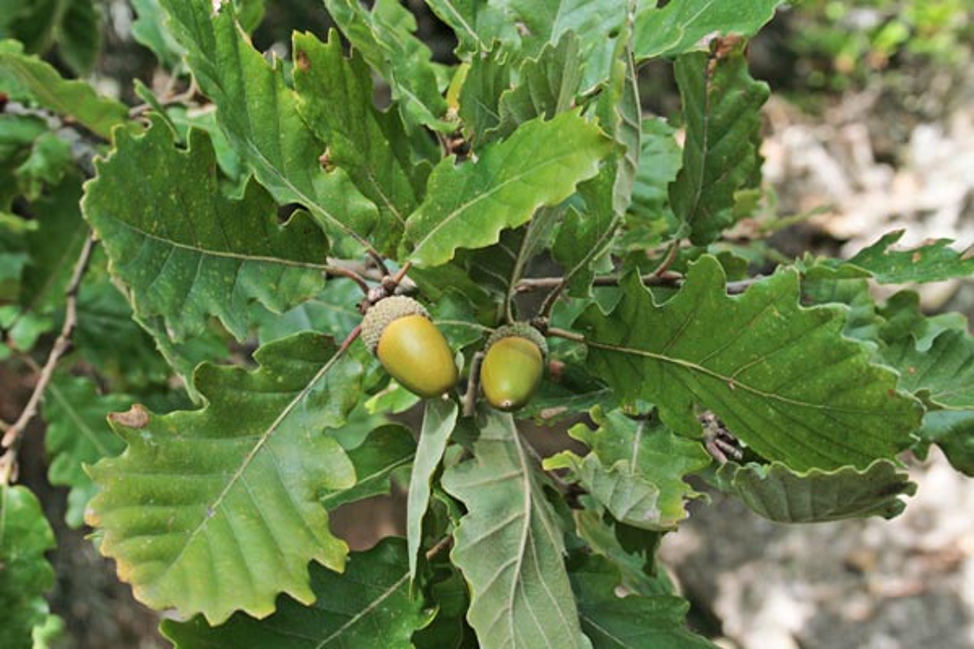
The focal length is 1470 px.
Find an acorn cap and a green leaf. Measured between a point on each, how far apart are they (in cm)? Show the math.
Acorn cap: pixel (387, 317), depth ≈ 34.7 cm
Green leaf: pixel (752, 369), depth ≈ 33.8 cm
Offset in the image plane ≈ 8.5 cm
Depth offset = 34.7 - 33.8 = 0.9 cm
Distance = √(offset in the image plane² + depth offset²) = √(8.5² + 0.9²) = 8.5 cm
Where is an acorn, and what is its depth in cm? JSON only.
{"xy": [409, 346], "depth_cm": 33.9}
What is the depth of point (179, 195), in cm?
33.6
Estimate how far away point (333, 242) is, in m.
0.36
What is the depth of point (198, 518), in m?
0.33
